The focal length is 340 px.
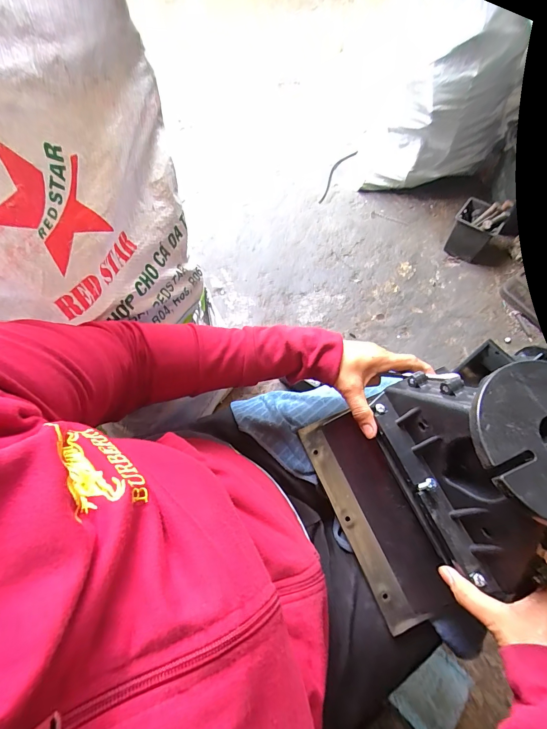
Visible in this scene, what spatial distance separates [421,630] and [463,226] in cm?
115.3

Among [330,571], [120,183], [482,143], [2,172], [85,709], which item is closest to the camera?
[85,709]

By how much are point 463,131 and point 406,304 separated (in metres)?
0.59

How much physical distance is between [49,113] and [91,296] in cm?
17.3

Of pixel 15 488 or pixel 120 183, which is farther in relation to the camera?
pixel 120 183

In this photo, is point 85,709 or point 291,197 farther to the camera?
point 291,197

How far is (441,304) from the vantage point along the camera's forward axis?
43.67 inches

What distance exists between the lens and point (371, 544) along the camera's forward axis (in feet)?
1.31

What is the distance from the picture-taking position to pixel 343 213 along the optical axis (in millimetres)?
1286

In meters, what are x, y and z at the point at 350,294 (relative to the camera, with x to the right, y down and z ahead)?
(0.253, -0.230, 1.133)

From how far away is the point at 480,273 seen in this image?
3.839 ft

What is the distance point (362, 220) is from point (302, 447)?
1089 millimetres

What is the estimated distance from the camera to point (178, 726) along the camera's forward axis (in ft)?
0.47

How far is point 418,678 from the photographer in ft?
2.13

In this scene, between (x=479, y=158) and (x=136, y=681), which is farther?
(x=479, y=158)

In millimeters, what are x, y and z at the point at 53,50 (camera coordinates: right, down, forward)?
(-209, -297, 326)

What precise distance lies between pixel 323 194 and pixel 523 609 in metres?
1.40

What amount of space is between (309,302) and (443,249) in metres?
0.53

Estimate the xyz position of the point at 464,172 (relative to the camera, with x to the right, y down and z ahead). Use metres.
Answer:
(0.702, -0.705, 1.264)

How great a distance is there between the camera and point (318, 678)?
26.6cm

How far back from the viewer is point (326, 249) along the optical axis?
1215mm

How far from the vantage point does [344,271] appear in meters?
1.18

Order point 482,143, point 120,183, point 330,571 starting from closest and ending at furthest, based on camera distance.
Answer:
point 120,183 < point 330,571 < point 482,143
